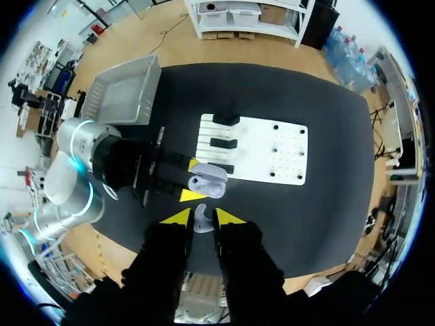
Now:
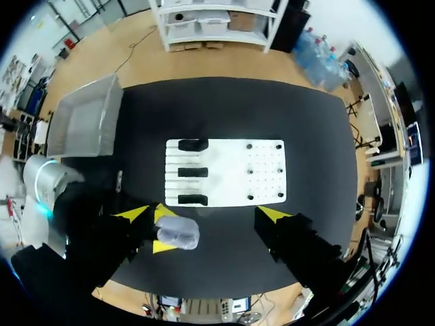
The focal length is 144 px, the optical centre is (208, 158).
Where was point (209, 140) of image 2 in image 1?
[241, 117]
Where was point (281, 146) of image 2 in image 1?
[304, 131]
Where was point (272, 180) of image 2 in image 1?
[293, 162]
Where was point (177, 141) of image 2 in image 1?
[211, 115]
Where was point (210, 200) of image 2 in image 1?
[236, 170]
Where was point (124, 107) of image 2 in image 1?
[161, 84]
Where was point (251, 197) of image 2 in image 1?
[273, 175]
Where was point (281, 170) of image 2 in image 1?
[303, 154]
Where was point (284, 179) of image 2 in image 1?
[304, 163]
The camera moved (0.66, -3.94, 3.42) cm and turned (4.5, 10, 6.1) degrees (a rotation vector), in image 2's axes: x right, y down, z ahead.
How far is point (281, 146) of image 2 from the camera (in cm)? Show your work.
Same point in image 1: (304, 131)
Lens distortion: too large to triangulate
Estimated depth ≈ 32.3 cm
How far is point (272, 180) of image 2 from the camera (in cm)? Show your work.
Same point in image 1: (293, 162)
Lens distortion: too large to triangulate
Estimated depth ≈ 32.3 cm
